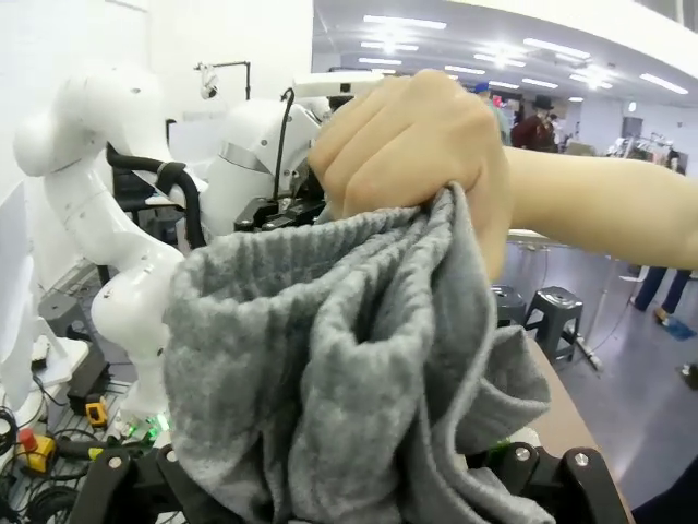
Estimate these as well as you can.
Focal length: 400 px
Prompt: Depth reading at point <413, 31>? Round it.
Response: 15 feet.

Prompt: From this vantage point, how far off is point <240, 49>? Round it.
Response: 11 feet.

Prompt: Now find how far point <541, 50> is from point <163, 227>. Round it.
Response: 18 feet.

Prompt: Which has the larger distance to the camera, point <328, 27> or point <169, 263>?
Response: Point <328, 27>.

